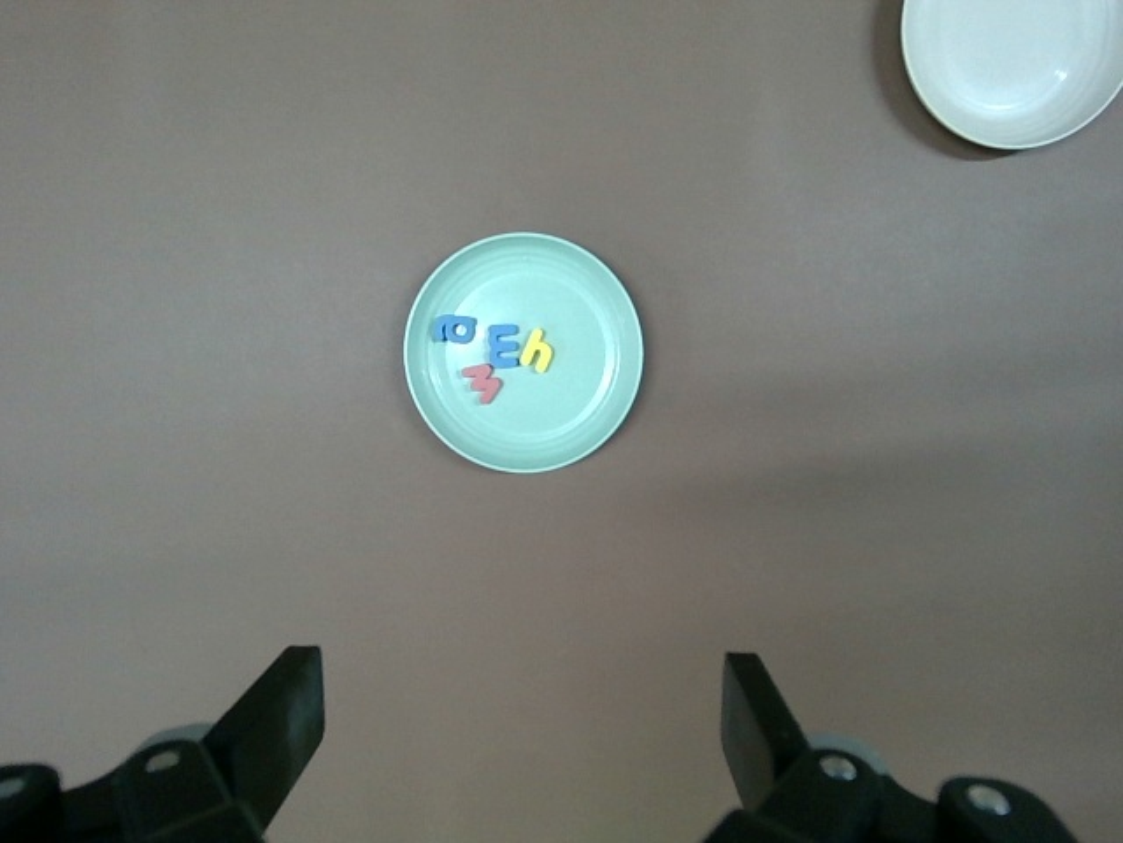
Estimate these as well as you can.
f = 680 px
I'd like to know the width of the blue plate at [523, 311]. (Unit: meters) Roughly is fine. About 0.20m, judging by the image.
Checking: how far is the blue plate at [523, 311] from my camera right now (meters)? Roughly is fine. 0.58m, roughly.
